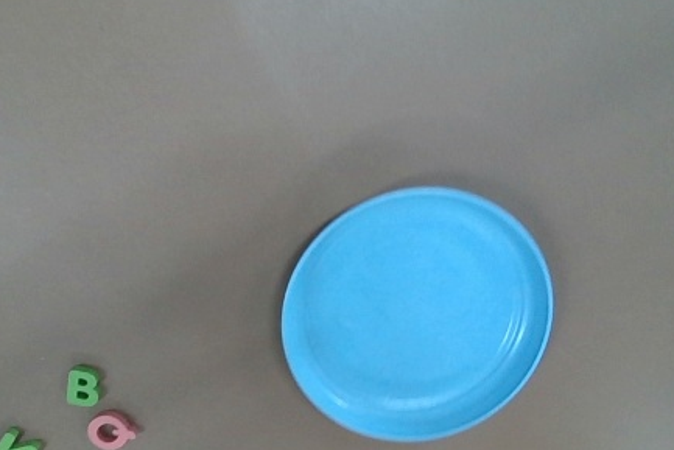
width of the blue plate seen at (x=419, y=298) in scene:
0.196m
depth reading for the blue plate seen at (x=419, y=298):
0.454m
